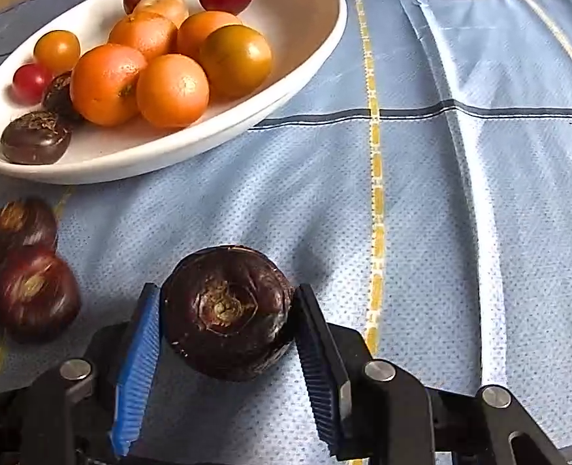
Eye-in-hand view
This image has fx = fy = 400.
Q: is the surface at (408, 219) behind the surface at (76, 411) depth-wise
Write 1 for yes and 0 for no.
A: 1
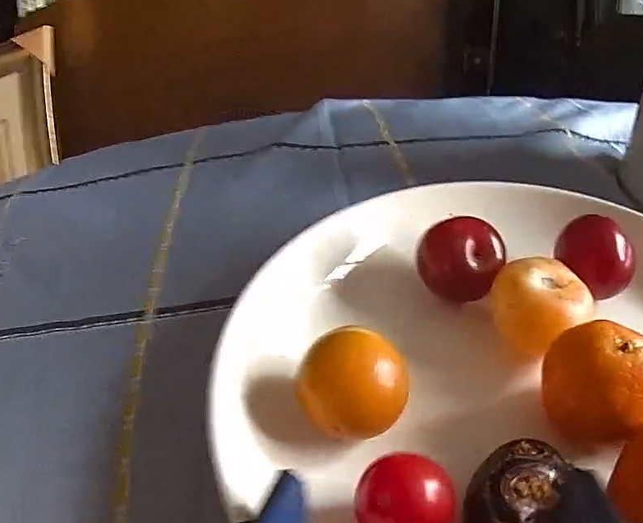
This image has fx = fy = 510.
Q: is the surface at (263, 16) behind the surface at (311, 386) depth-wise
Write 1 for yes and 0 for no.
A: 1
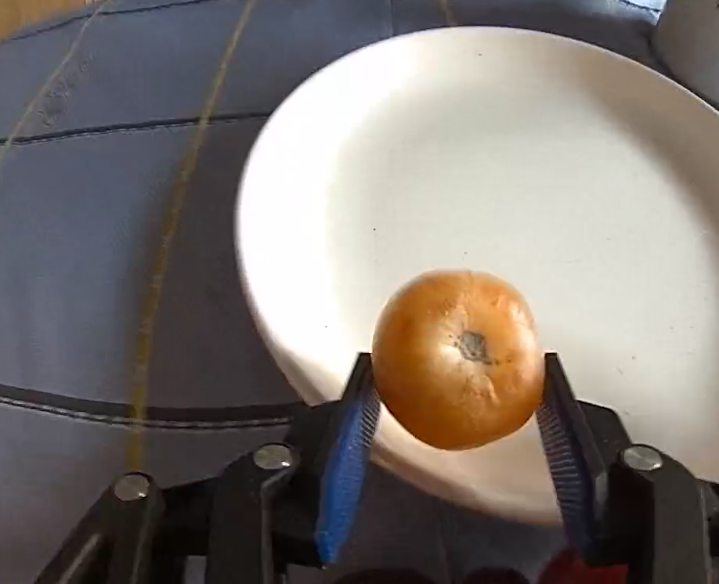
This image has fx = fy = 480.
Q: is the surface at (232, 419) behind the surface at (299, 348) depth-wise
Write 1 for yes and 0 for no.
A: 1
